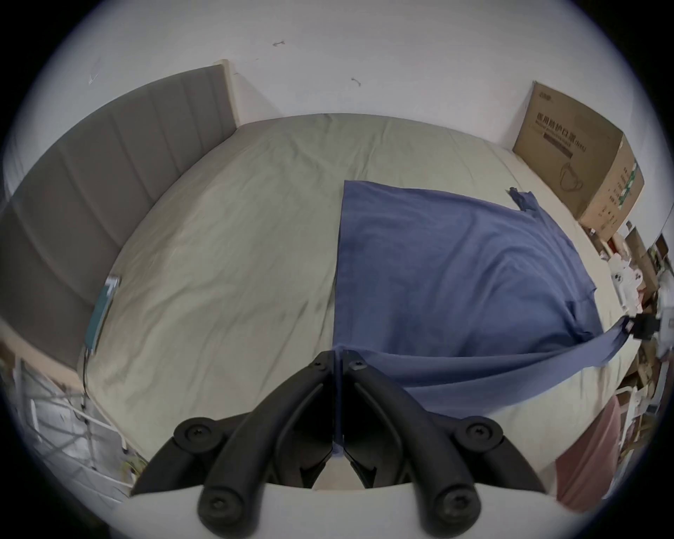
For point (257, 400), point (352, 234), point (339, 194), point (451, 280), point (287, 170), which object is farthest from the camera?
point (287, 170)

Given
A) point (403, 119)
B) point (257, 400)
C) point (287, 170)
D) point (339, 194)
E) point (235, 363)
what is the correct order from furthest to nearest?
point (403, 119), point (287, 170), point (339, 194), point (235, 363), point (257, 400)

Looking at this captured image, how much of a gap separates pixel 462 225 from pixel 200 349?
0.428 m

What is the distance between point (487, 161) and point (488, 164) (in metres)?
0.034

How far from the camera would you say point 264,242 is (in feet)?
0.909

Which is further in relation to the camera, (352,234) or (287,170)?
(287,170)

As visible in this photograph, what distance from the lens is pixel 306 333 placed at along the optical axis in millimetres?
202

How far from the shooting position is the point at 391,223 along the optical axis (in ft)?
0.963

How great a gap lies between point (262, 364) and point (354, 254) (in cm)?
17.2

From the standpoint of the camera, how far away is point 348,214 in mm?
305

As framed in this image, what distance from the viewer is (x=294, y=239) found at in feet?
0.913

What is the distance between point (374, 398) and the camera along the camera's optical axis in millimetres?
66

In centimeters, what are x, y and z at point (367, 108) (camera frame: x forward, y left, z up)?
(71.3, -13.9, 74.5)

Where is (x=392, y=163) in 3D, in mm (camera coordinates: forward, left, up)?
(413, -129, 251)

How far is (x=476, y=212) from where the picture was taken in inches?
12.57

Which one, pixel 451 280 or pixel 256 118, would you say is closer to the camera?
pixel 451 280

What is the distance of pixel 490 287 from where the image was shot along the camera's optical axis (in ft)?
0.747

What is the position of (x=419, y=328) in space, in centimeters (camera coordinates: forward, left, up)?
(20.2, -9.0, -6.4)

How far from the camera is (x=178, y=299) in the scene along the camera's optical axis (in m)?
0.225

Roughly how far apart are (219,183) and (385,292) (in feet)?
1.452

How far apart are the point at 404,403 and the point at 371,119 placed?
0.910m

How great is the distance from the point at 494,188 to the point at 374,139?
1.209 feet

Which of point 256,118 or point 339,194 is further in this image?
point 256,118
